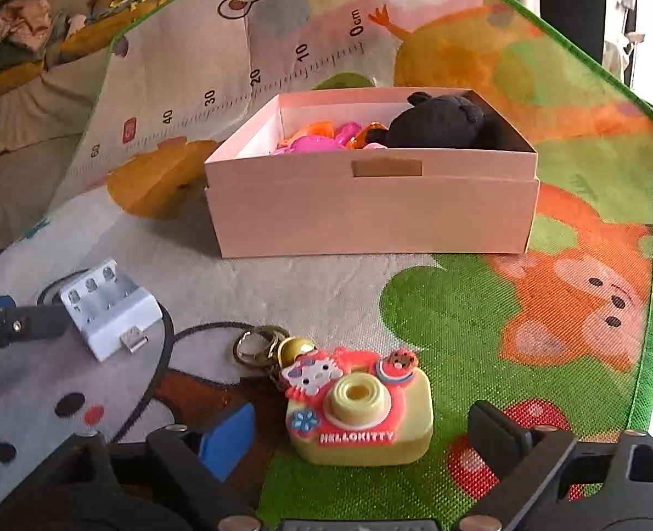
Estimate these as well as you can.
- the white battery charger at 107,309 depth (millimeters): 220
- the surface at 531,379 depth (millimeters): 158
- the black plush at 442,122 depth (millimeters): 270
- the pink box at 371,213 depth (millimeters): 231
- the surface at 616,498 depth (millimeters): 48
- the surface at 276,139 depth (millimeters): 377
